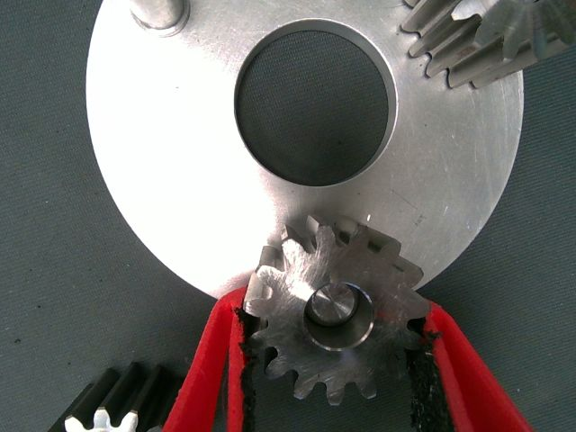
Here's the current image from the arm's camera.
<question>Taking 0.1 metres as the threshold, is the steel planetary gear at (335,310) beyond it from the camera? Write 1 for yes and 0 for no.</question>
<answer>0</answer>
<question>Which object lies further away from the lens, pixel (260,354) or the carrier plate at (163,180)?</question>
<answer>The carrier plate at (163,180).</answer>
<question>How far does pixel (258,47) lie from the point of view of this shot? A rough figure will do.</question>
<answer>10 centimetres.</answer>
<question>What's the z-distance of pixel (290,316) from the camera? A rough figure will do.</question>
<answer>8 centimetres.</answer>
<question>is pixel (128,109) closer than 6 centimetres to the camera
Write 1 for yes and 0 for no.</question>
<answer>0</answer>
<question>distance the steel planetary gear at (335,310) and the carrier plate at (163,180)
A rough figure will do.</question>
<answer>6 centimetres.</answer>
